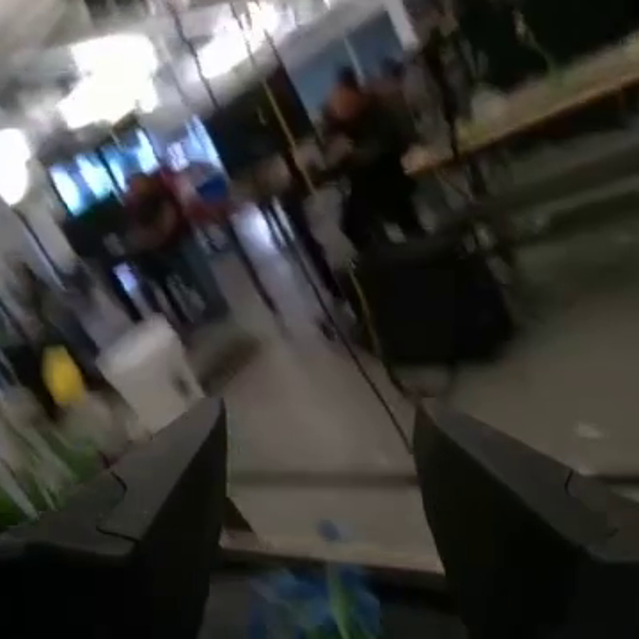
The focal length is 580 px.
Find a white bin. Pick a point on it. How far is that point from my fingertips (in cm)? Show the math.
Where the fingertips would meet: at (326, 417), depth ≈ 10.9 cm
White bin: at (146, 366), depth ≈ 293.4 cm
Forward = object depth − fingertip depth = 293.4 − 10.9 = 282.5 cm
Right of the fingertips ≈ -64.5 cm
Down from the fingertips ≈ 22.0 cm
Straight-line distance = √(forward² + right² + down²) = √(282.5² + (-64.5)² + 22.0²) = 290.6 cm
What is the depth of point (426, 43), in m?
2.58
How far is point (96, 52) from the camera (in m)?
3.83
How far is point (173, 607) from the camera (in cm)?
6.8
